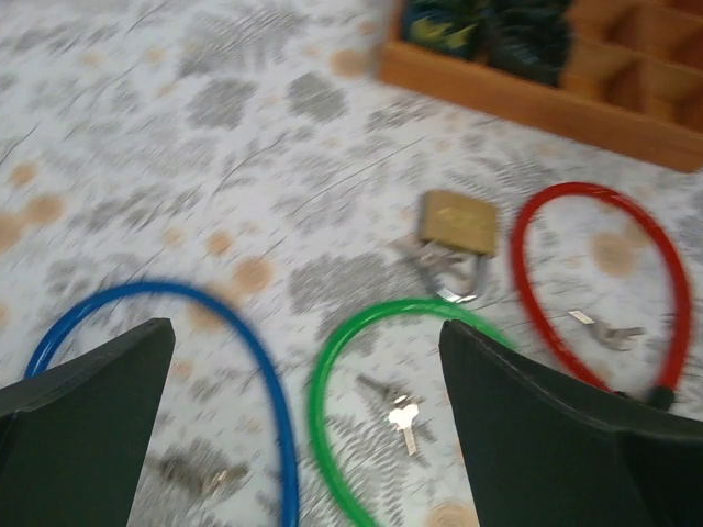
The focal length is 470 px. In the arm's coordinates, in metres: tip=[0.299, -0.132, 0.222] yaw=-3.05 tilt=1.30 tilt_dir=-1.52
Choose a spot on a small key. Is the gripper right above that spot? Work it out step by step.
Small key: at (402, 416)
Spot straight below the gripper: (271, 414)
Offset right in the image: about 0.099 m
Offset up in the image: about 0.001 m
Image right, in the arm's axes = (cos(yaw), sin(yaw)) = (cos(-3.05), sin(-3.05)) = (-0.996, -0.091)
Image up, in the arm's axes = (-sin(yaw), cos(yaw)) = (0.091, -0.996)
Move = offset right * image right + offset up * image up = 0.099 * (-0.996, -0.091) + 0.001 * (0.091, -0.996) = (-0.099, -0.010) m
New position = tip + move = (0.299, -0.132) + (-0.099, -0.010) = (0.200, -0.142) m
Length of the move = sqrt((-0.099)^2 + (-0.010)^2) = 0.100 m
Lined up (within 0.02 m)? 0.100 >= 0.02, so no
